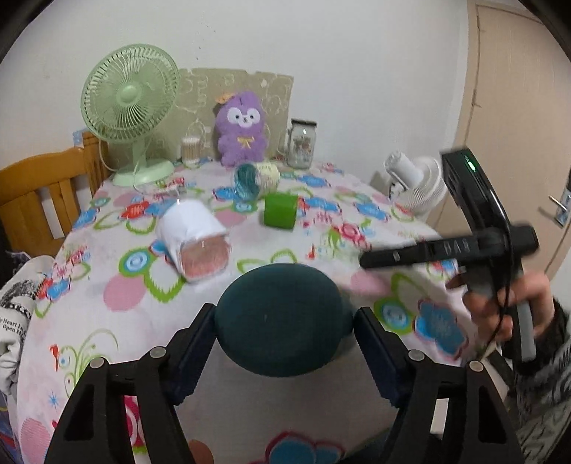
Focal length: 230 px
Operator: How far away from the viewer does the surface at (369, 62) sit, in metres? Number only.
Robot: 0.660
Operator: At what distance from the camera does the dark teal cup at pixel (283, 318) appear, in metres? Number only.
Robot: 0.102
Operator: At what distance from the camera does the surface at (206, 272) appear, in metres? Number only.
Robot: 0.234
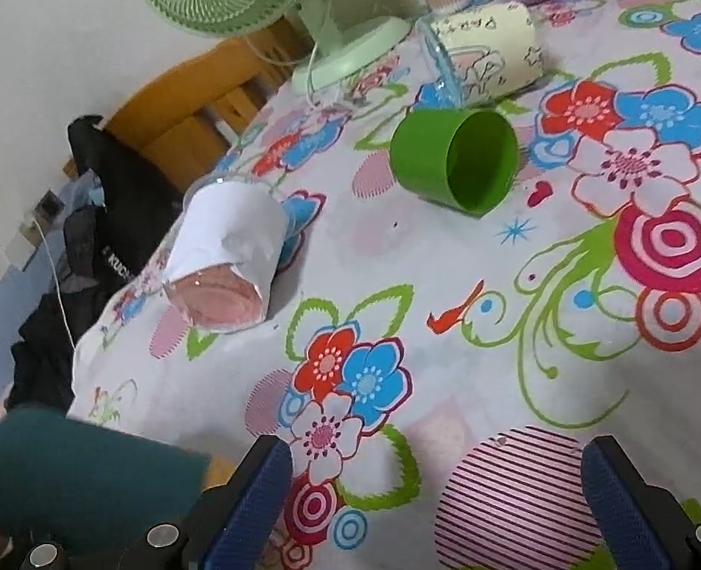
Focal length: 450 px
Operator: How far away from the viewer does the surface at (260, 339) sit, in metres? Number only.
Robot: 0.263
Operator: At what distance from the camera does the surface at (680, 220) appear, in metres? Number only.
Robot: 0.155
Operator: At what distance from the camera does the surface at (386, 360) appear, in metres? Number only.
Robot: 0.199
